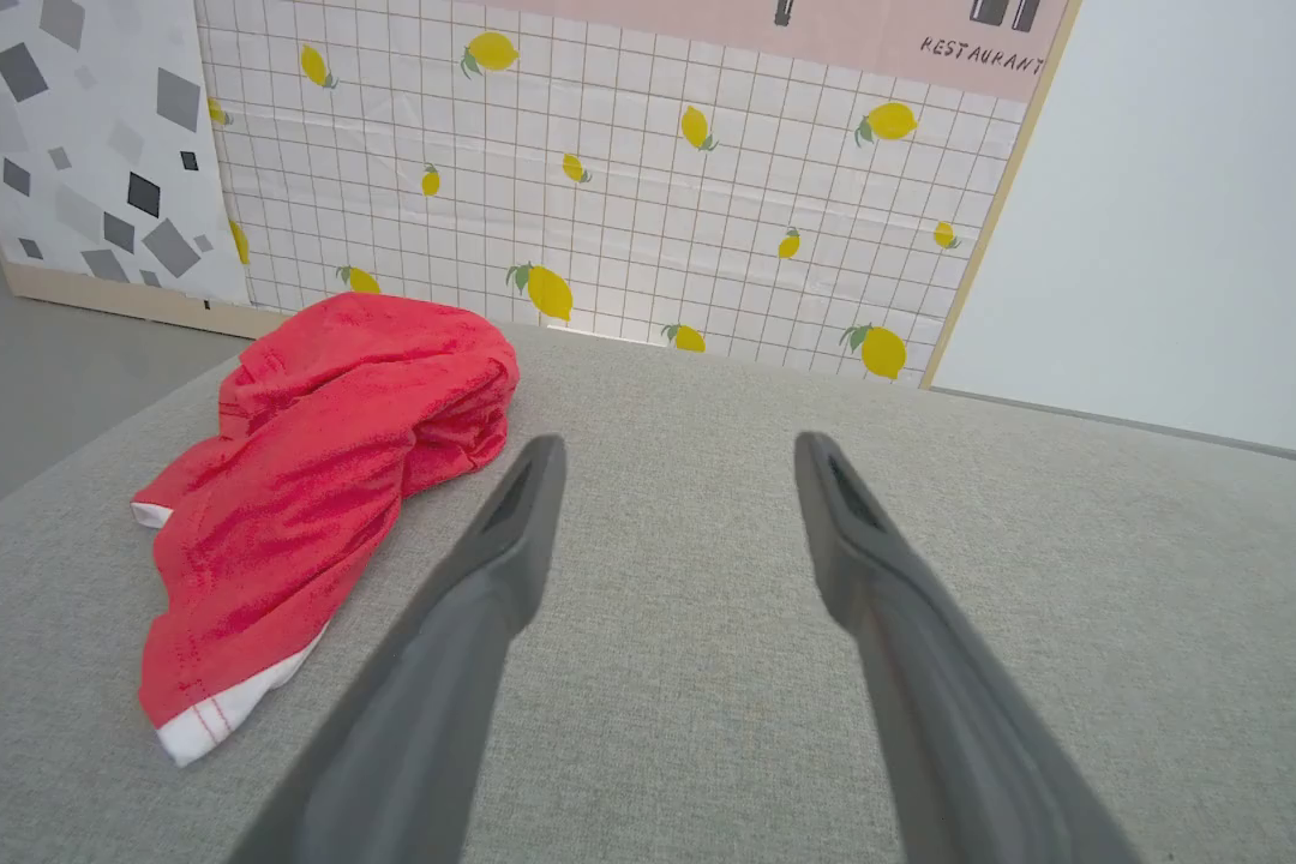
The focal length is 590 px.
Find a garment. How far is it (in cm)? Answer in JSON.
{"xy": [310, 467], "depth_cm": 25.8}
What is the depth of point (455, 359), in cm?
32.3
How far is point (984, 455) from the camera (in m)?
0.429
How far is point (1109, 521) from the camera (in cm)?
37.4
